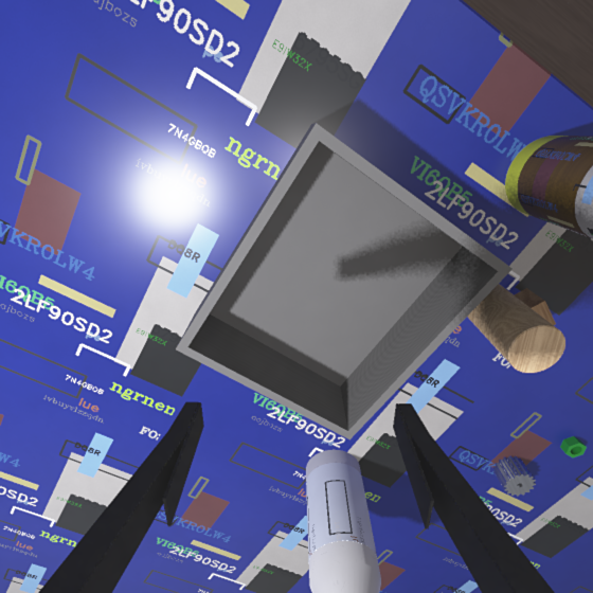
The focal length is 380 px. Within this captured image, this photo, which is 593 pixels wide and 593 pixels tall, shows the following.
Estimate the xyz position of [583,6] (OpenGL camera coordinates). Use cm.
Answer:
(59.4, 59.9, -77.6)

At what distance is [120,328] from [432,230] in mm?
249

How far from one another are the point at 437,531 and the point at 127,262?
410 mm

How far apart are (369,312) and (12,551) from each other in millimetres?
471

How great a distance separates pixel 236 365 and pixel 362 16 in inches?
8.92

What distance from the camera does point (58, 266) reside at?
277mm

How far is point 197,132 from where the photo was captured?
24.0 centimetres

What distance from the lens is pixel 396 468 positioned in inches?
14.29

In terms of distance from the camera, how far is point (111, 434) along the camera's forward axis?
1.128 feet

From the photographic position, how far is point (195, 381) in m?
0.32

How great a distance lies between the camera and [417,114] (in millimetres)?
236

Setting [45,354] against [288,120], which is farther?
[45,354]

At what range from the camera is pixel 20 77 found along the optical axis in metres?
0.23

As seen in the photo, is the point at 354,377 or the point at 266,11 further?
the point at 354,377

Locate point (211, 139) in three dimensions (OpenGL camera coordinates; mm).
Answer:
(-55, 101, -242)

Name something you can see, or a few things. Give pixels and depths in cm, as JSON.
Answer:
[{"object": "cylinder", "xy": [518, 331], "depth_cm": 21.3}, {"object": "bin", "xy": [338, 289], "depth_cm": 28.2}, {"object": "gear", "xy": [514, 475], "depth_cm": 34.0}, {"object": "bottle", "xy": [339, 526], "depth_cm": 28.5}, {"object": "nut", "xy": [573, 447], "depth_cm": 34.1}]

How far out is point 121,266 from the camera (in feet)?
0.91

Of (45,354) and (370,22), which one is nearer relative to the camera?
(370,22)
